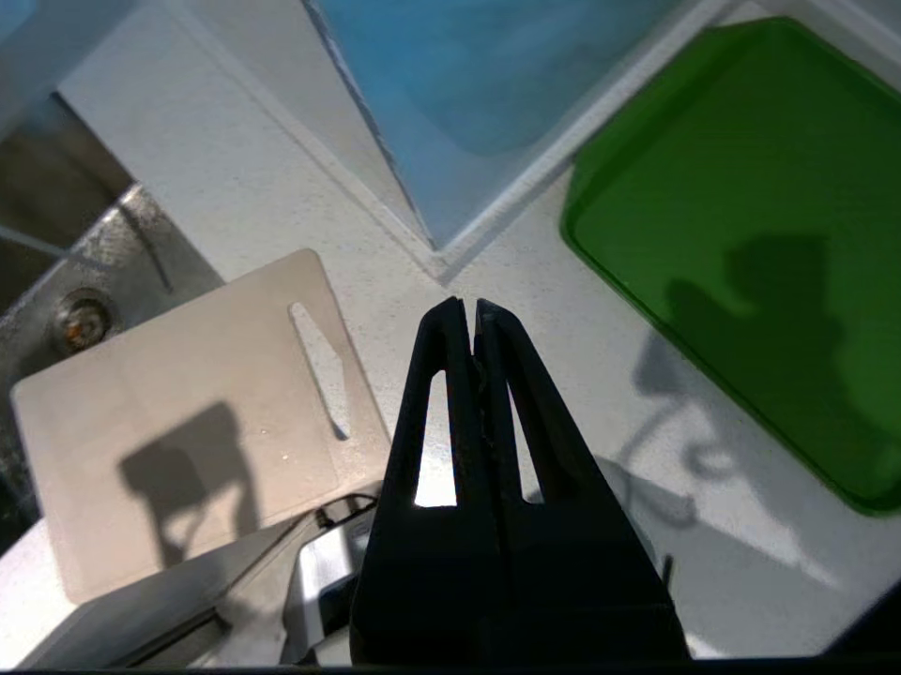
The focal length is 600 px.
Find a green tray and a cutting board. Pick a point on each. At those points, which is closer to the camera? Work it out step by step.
Green tray: at (797, 244), depth ≈ 55.6 cm
Cutting board: at (186, 421), depth ≈ 64.3 cm
Depths: 55.6 < 64.3
Closer: green tray
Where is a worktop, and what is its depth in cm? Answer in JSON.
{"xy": [222, 169], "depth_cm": 71.8}
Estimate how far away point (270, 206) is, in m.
0.682
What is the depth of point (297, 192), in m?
0.676
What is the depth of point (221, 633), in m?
1.376
